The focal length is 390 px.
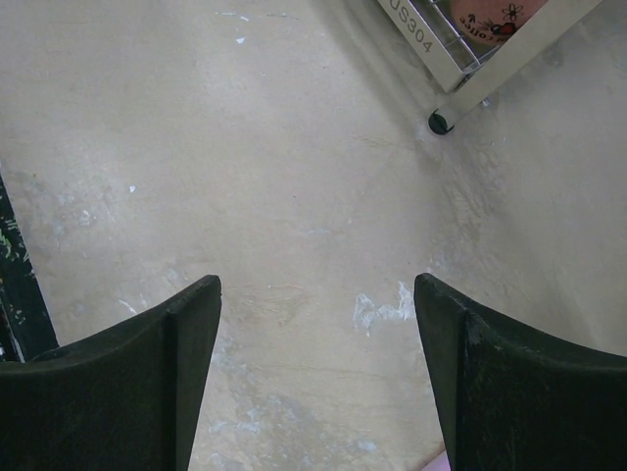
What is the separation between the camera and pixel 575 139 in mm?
370

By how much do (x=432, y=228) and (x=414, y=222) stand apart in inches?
0.68

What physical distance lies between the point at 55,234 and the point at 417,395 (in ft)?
1.112

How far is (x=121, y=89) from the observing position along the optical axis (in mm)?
335

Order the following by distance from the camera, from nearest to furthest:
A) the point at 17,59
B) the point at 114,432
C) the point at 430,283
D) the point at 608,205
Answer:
1. the point at 114,432
2. the point at 430,283
3. the point at 17,59
4. the point at 608,205

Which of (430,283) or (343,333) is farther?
(343,333)

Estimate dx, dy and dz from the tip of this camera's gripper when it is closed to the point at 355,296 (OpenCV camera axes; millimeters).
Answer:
(32, 33, 187)

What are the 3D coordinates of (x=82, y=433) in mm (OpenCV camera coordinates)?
(-41, 33, 65)

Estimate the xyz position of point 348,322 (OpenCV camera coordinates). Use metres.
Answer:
(0.024, 0.071, 0.334)

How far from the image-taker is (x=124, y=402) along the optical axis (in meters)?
0.077

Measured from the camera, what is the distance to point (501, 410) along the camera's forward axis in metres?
0.079

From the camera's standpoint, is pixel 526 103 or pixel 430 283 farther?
pixel 526 103

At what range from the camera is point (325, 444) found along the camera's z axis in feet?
1.061

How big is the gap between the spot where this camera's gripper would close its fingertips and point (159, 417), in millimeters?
74

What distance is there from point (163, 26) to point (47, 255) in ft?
0.735

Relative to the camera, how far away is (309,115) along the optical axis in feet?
1.142

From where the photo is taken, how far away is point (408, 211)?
0.348 metres

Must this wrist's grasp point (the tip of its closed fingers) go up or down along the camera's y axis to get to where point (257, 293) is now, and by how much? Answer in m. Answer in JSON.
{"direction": "down", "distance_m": 0.030}

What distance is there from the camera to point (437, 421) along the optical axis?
0.333 meters

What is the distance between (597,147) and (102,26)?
477 millimetres

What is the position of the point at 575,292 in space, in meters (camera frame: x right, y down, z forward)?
(0.238, 0.049, 0.355)

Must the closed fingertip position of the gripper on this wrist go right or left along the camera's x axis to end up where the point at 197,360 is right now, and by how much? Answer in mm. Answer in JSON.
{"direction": "left", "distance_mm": 37}

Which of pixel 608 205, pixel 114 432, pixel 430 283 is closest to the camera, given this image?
pixel 114 432

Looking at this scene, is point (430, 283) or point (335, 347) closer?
point (430, 283)

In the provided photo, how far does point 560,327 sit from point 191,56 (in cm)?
41.7

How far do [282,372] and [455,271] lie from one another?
176 millimetres

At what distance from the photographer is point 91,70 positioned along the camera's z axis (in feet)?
1.099
